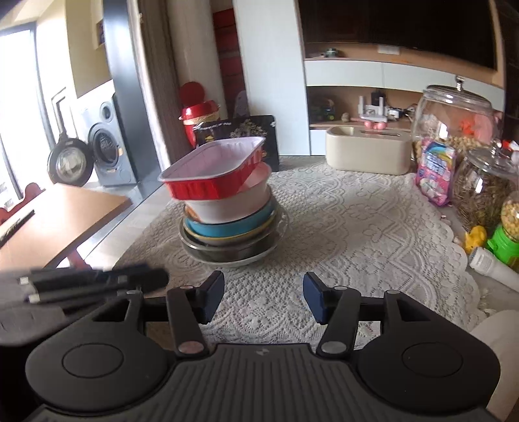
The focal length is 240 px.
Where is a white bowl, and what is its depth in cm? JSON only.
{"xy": [255, 194], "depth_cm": 32.4}
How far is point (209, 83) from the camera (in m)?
1.611
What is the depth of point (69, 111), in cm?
170.2
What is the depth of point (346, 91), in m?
1.731
